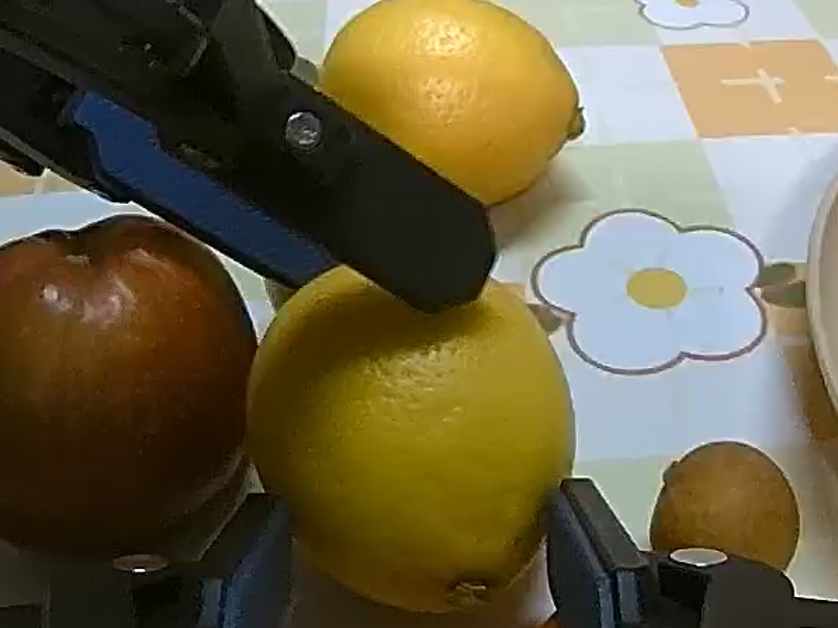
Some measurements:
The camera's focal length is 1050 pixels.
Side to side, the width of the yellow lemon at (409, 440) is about 4.8 cm.
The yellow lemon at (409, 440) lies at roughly 14.2 cm from the camera.
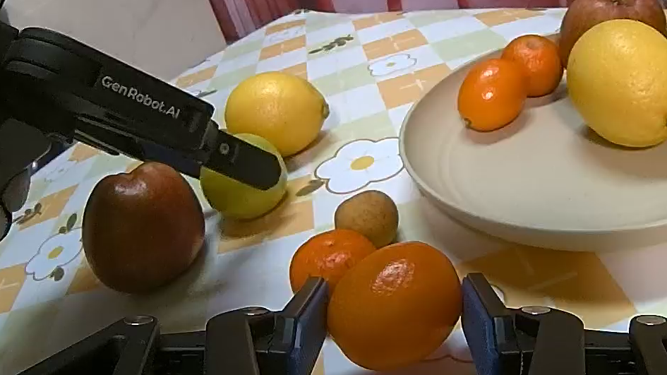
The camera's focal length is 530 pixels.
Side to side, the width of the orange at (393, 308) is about 3.6 cm.
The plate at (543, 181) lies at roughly 23.2 cm from the camera.
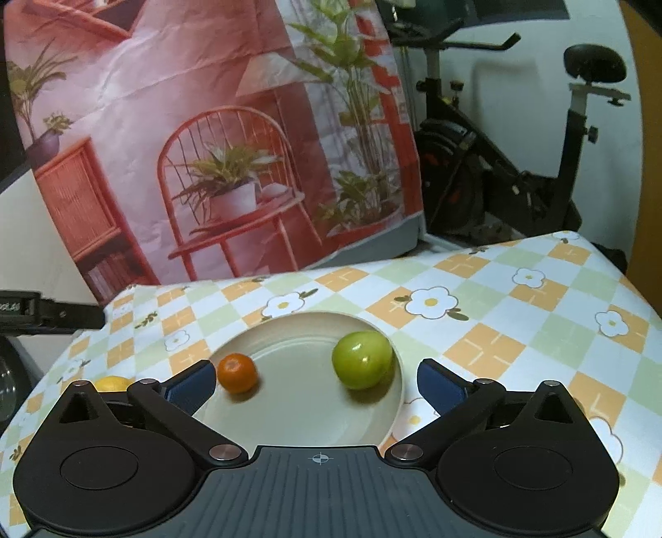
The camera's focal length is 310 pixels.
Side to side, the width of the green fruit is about 4.6 cm.
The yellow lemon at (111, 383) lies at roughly 25.2 cm from the camera.
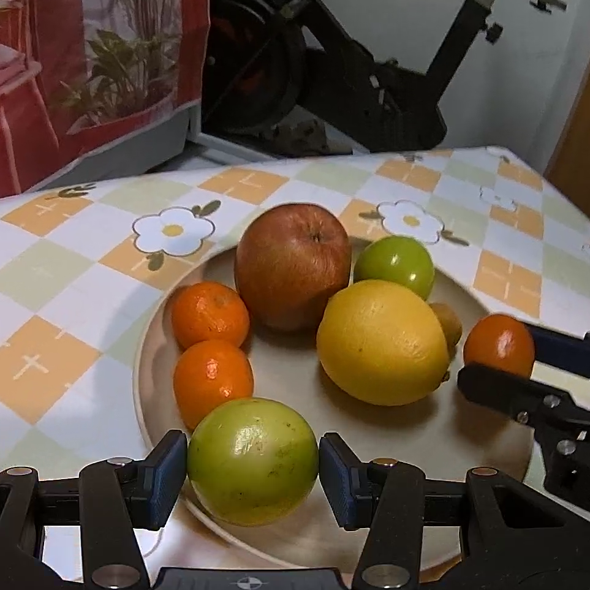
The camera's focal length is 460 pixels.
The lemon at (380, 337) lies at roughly 18.2 cm from the camera.
